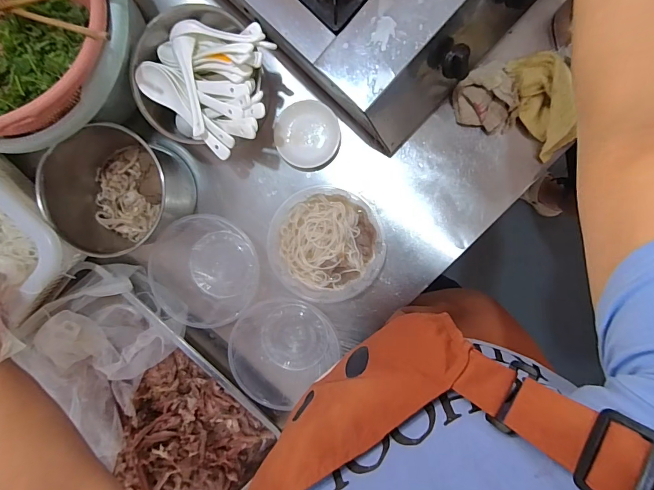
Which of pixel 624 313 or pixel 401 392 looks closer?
pixel 624 313

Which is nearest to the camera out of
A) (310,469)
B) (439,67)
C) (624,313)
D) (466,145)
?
(624,313)

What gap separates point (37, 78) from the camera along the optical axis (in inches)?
18.62

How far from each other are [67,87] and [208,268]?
0.304 meters

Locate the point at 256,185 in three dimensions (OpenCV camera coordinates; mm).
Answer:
(-112, -94, 583)

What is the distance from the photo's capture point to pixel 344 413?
0.293 metres

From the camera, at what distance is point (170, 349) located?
1.871 ft

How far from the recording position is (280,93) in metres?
0.567

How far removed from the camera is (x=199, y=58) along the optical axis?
48.9 centimetres

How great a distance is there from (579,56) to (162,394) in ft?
2.245

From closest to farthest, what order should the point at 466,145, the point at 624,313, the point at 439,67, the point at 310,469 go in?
1. the point at 624,313
2. the point at 310,469
3. the point at 439,67
4. the point at 466,145

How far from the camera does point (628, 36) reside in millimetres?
255

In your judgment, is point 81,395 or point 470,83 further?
point 81,395

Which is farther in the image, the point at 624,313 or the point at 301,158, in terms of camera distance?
the point at 301,158

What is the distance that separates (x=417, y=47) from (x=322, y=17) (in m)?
0.117

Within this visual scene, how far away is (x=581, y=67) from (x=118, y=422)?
741mm

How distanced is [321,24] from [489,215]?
13.98 inches

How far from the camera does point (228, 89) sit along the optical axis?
1.537ft

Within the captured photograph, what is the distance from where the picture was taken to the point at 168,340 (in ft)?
1.828

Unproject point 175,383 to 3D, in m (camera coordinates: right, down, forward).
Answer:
(-0.250, 0.230, 0.609)

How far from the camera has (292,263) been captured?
0.539m

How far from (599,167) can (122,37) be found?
51.4 cm

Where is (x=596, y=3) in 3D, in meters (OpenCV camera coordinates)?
(0.197, -0.177, 0.270)
